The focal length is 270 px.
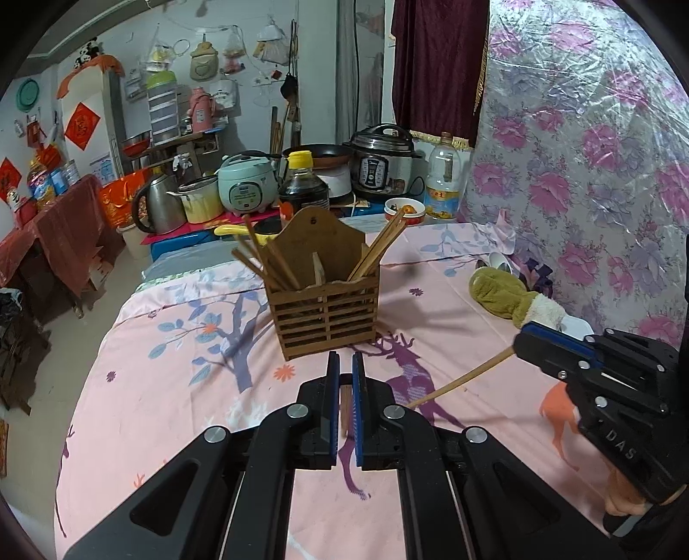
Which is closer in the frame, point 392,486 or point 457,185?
point 392,486

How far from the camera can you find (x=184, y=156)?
4.846 feet

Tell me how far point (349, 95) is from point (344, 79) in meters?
0.165

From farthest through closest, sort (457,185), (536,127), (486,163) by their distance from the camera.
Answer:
(457,185) → (486,163) → (536,127)

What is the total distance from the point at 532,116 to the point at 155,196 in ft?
3.914

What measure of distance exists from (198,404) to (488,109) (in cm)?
90.8

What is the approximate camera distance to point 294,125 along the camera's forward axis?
1877mm

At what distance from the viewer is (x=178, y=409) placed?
11.36 inches

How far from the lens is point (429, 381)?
1.095 feet

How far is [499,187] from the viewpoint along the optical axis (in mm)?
616

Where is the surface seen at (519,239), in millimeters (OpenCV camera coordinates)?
(481, -149, 612)

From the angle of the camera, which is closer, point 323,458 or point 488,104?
point 323,458

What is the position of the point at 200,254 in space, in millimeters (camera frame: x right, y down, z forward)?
(-432, -116, 695)

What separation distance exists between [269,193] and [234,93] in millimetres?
1611

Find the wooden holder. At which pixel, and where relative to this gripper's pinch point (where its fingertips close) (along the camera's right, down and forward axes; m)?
[328,302], offset (-0.022, -0.024, 0.210)

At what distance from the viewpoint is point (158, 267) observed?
651 millimetres

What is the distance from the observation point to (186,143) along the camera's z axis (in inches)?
58.69

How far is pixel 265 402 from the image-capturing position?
31.3cm
